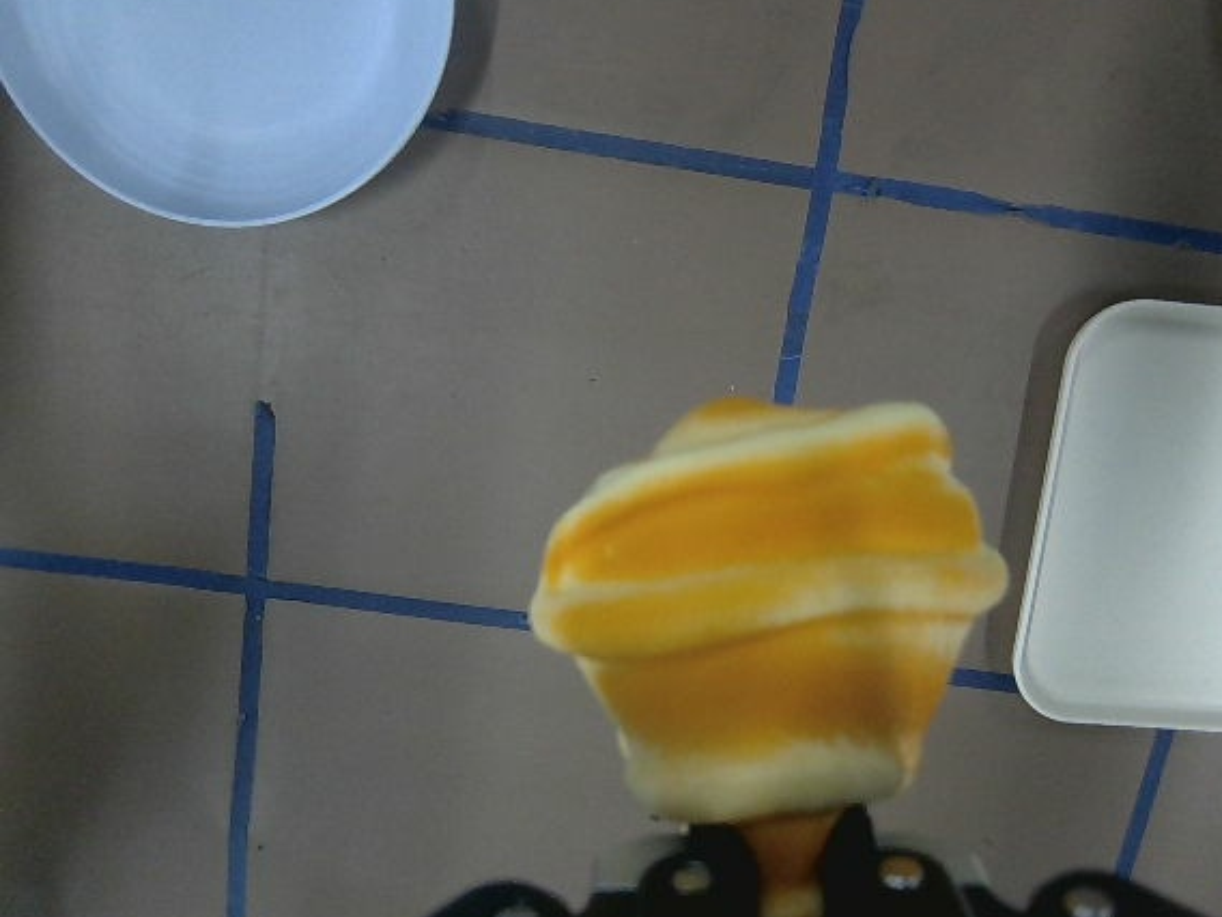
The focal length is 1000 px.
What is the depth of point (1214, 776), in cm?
54.2
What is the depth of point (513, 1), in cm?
44.3
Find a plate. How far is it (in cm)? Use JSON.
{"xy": [1201, 588], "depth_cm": 51.4}
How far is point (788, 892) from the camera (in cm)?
12.8
